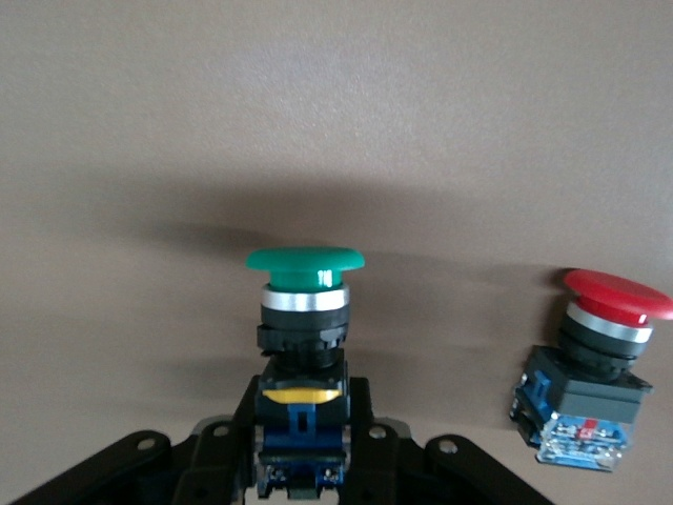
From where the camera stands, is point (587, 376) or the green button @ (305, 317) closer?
the green button @ (305, 317)

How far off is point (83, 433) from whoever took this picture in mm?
roughly 187 mm

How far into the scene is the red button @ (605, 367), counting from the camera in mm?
roughly 160 mm

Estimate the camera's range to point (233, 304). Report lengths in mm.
roughly 174 mm

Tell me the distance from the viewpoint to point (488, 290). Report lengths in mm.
roughly 175 mm

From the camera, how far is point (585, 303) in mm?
roughly 159 mm

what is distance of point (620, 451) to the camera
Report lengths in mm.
roughly 164 mm

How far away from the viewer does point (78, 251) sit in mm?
roughly 166 mm

